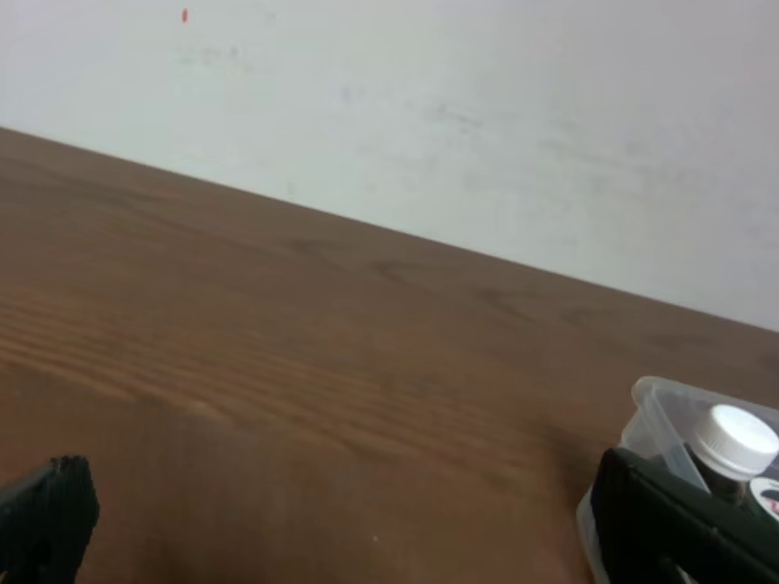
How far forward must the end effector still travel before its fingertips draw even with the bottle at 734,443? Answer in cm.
To be level with the bottle at 734,443, the gripper must still advance 11.3 cm.
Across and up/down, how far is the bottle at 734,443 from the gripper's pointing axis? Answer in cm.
The sideways and vertical offset from the gripper's axis to the bottle at 734,443 is 18.4 cm to the right and 9.4 cm down.
